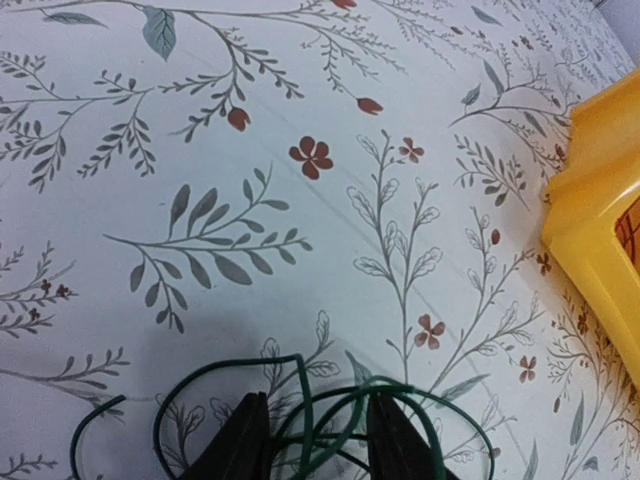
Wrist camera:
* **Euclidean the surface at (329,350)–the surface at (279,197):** 5.4 centimetres
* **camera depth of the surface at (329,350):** 10.8 centimetres
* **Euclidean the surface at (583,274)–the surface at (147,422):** 17.5 centimetres
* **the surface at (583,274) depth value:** 11.6 centimetres
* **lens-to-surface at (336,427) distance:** 10.2 centimetres
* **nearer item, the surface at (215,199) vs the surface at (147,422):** The surface at (147,422)
